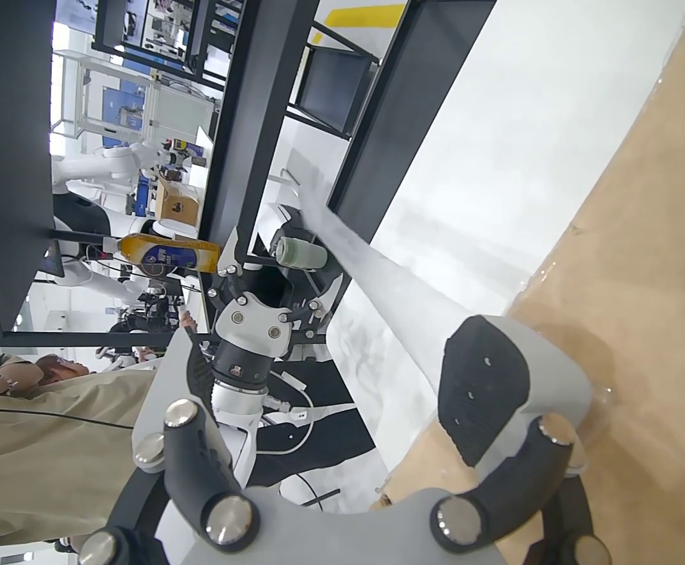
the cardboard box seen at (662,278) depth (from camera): 77 millimeters
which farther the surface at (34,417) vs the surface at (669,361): the surface at (34,417)
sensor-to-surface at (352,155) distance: 842 millimeters
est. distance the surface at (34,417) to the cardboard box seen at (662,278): 781 millimeters
